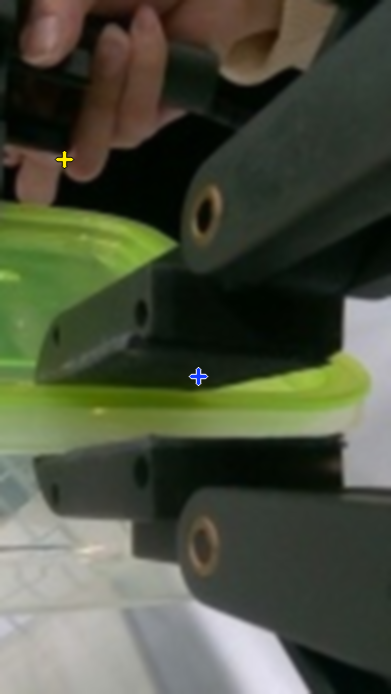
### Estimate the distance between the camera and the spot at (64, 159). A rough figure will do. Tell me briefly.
Approximately 11 inches.

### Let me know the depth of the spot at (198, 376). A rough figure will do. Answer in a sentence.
That's 4 inches.

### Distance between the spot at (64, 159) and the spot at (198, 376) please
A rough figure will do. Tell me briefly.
About 8 inches, straight-line.

